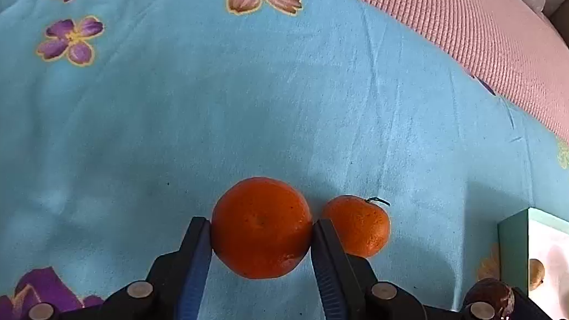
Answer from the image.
In reality, the small orange at pixel [262, 220] is 3 centimeters wide.
